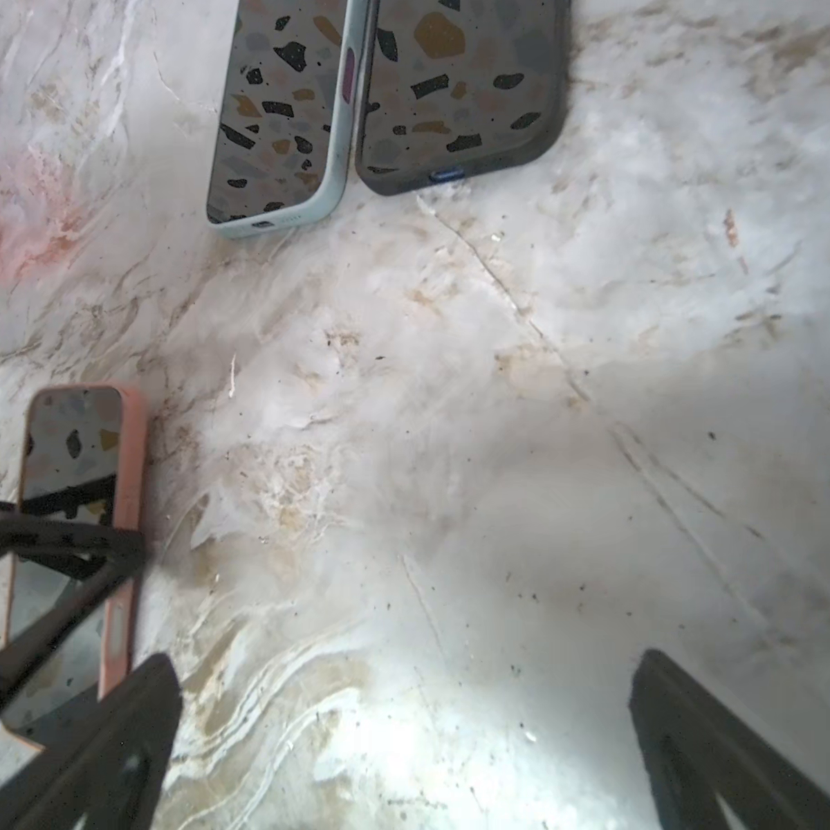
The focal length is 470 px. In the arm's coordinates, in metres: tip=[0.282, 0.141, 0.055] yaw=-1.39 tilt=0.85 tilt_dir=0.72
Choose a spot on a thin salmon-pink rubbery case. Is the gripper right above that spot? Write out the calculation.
Thin salmon-pink rubbery case: pixel (119, 609)
Spot straight below the gripper: (479, 637)
Gap right in the image ~ -0.155 m
Gap up in the image ~ -0.003 m
Image right, in the arm's axes = (cos(yaw), sin(yaw)) = (cos(-1.39), sin(-1.39)) = (0.180, -0.984)
Image up, in the arm's axes = (-sin(yaw), cos(yaw)) = (0.984, 0.180)
Move = gap right * image right + gap up * image up = -0.155 * (0.180, -0.984) + (-0.003) * (0.984, 0.180) = (-0.031, 0.152) m
New position = tip + move = (0.282, 0.141) + (-0.031, 0.152) = (0.251, 0.293) m
Distance to move = sqrt((-0.031)**2 + 0.152**2) = 0.155 m
Lined up (within 0.02 m)? 0.155 >= 0.02, so no
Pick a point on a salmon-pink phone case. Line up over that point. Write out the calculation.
Salmon-pink phone case: pixel (72, 442)
Spot straight below the gripper: (479, 637)
Gap right in the image ~ -0.185 m
Gap up in the image ~ 0.064 m
Image right, in the arm's axes = (cos(yaw), sin(yaw)) = (cos(-1.39), sin(-1.39)) = (0.180, -0.984)
Image up, in the arm's axes = (-sin(yaw), cos(yaw)) = (0.984, 0.180)
Move = gap right * image right + gap up * image up = -0.185 * (0.180, -0.984) + 0.064 * (0.984, 0.180) = (0.030, 0.194) m
New position = tip + move = (0.282, 0.141) + (0.030, 0.194) = (0.312, 0.335) m
Distance to move = sqrt(0.030**2 + 0.194**2) = 0.196 m
Lined up already (within 0.02 m)? 0.196 >= 0.02, so no
